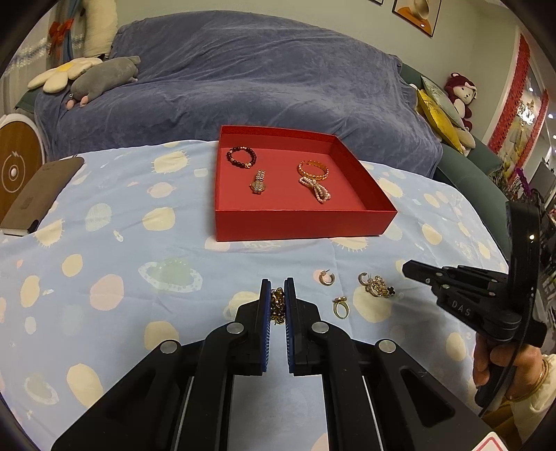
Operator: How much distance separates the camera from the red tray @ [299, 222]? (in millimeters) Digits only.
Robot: 245
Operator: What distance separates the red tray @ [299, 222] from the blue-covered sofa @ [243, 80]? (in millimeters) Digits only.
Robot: 992
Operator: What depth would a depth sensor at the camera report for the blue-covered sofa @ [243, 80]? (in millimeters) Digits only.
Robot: 864
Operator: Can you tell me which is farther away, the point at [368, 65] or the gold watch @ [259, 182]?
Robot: point at [368, 65]
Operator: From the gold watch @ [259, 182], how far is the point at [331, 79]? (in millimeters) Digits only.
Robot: 1108
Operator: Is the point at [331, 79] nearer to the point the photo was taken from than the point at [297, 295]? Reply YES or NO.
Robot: NO
